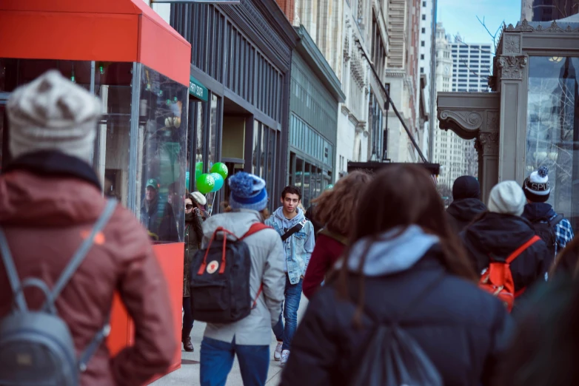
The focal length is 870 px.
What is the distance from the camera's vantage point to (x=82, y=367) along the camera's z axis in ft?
9.06

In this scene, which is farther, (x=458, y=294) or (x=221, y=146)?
(x=221, y=146)

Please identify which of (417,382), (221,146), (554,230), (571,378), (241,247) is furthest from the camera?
(221,146)

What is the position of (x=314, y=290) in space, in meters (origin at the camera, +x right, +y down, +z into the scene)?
(0.16, 0.62, 5.53)

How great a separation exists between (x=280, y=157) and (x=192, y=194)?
18.1 meters

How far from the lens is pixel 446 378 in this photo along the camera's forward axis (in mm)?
2631

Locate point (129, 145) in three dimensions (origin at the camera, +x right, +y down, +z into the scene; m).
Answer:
(-1.38, -0.41, 7.52)

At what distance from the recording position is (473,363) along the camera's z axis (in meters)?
2.66

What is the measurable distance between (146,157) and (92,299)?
516 centimetres

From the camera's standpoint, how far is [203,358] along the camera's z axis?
5461 mm

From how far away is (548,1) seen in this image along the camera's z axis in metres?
19.2

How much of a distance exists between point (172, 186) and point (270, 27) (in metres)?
16.6

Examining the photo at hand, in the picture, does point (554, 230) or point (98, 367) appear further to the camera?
point (554, 230)

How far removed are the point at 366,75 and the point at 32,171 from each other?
5633 cm

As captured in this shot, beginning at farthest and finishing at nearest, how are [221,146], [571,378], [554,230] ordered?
[221,146]
[554,230]
[571,378]

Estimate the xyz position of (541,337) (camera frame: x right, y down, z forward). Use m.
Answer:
(0.54, 0.31, 1.88)

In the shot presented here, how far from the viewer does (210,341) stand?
213 inches

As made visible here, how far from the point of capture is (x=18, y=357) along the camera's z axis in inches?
101

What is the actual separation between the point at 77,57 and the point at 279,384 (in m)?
5.00

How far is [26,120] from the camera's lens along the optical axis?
287 cm

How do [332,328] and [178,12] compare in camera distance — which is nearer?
[332,328]

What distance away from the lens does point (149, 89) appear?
7.75 meters

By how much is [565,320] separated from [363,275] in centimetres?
94
